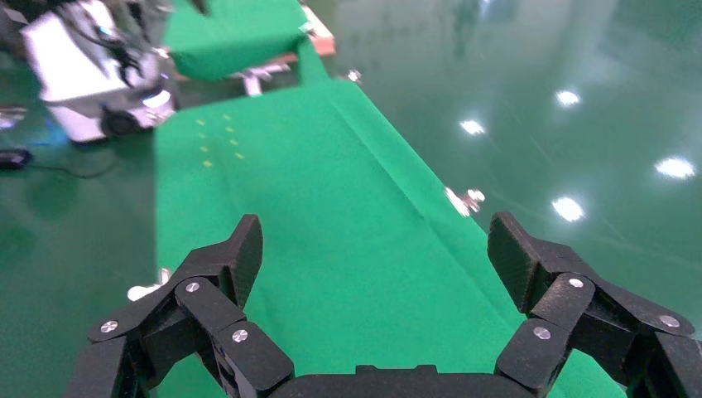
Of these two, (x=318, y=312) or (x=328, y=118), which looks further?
(x=328, y=118)

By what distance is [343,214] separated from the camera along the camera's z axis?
675 millimetres

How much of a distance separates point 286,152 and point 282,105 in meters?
0.207

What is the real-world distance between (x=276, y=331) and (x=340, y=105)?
1.939 feet

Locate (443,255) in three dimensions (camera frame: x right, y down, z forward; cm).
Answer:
(14.9, 8.7, 59.8)

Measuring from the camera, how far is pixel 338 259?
0.609 metres

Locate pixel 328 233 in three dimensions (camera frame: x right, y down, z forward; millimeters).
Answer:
(-45, 54, 648)

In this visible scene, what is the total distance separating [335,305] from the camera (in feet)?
1.825

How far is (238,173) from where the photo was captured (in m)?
0.772

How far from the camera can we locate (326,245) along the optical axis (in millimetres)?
632

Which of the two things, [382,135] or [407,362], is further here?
[382,135]

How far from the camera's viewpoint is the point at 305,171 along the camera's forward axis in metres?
0.762

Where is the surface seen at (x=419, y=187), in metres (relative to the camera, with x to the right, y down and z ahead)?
(0.128, -0.030, 0.705)

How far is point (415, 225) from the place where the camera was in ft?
2.112

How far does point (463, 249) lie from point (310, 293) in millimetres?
263

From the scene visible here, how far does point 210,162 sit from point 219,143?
0.070 meters

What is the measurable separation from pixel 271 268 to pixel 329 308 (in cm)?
12.6

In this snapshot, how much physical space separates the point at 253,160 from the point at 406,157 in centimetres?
33.4

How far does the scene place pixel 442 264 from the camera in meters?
0.589

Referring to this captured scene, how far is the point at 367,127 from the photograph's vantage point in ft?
2.799
